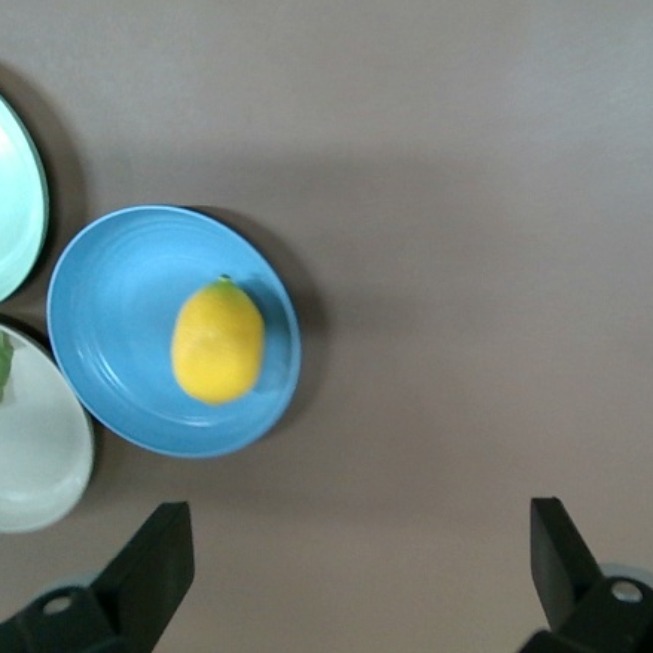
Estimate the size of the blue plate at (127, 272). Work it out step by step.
Actual size ≈ 20.0 cm
Edges: (77, 235), (269, 427)
Size in pixels = √((269 − 77)² + (427 − 235)²) = 272 px
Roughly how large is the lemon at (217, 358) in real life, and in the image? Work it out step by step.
Actual size ≈ 8.7 cm
Edges: (217, 280), (217, 403)
Size in pixels = 403 − 280 = 123 px
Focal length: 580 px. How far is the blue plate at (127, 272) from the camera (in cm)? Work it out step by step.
Distance = focal length × actual size / size in pixels = 580 × 20.0 / 272 = 42.6 cm
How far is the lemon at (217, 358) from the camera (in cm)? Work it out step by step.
Distance = focal length × actual size / size in pixels = 580 × 8.7 / 123 = 41.0 cm
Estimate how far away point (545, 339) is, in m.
0.417
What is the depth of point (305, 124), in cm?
40.0
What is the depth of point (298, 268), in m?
0.430
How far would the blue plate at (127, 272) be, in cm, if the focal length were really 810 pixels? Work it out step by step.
Distance = focal length × actual size / size in pixels = 810 × 20.0 / 272 = 59.6 cm
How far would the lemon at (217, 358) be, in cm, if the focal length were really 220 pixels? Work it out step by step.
Distance = focal length × actual size / size in pixels = 220 × 8.7 / 123 = 15.6 cm
